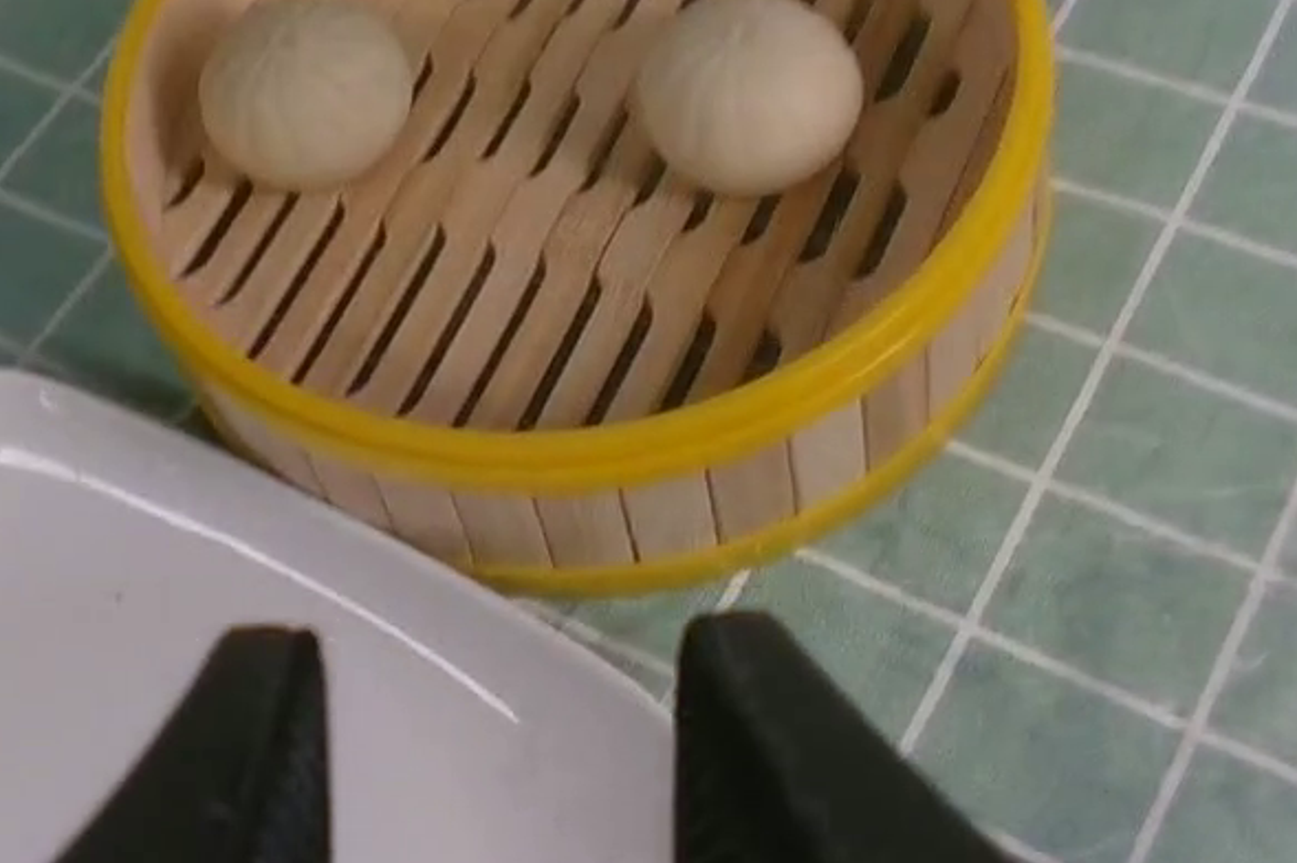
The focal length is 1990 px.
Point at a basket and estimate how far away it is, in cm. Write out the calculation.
Location: (593, 368)
Edge pixels: (104, 162), (1044, 162)
Size in pixels = 1044 - 104 = 940 px
Physical size ≈ 21.9 cm
Distance from the camera = focal length × physical size / size in pixels = 1990 × 21.9 / 940 = 46.4 cm
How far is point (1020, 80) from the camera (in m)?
0.44
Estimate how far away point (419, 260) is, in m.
0.50
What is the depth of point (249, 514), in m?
0.48
